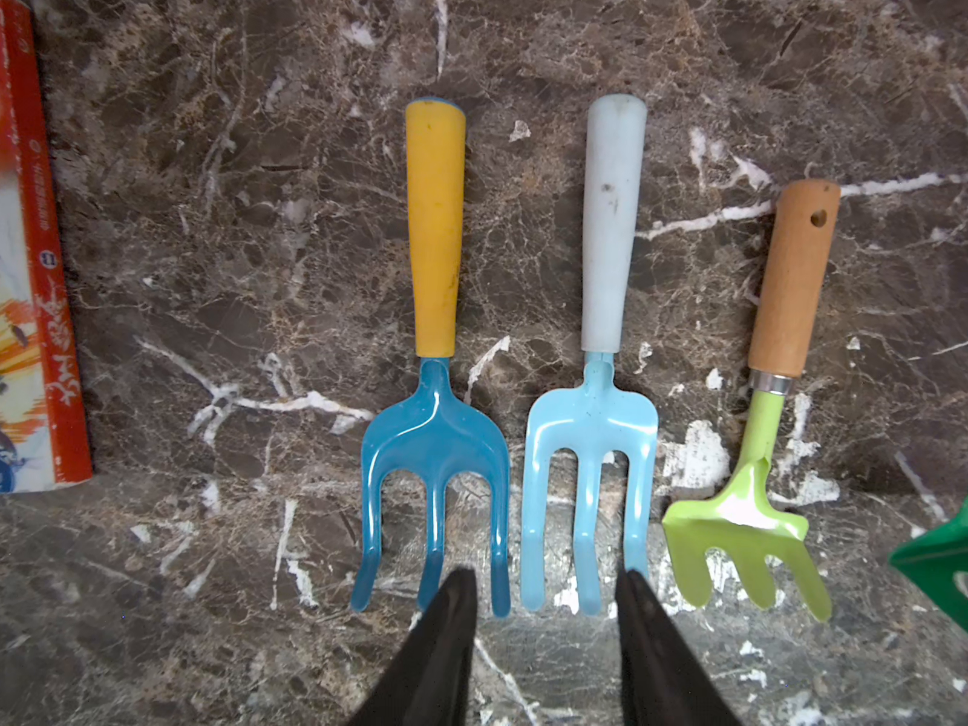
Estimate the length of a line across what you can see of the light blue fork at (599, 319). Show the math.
Physical size ≈ 21.3 cm
Endpoints: (579, 606), (616, 95)
Apparent size = √((616 − 579)² + (606 − 95)²) = 512 px
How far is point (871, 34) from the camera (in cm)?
19.0
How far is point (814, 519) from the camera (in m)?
0.208
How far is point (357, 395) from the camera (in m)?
0.199
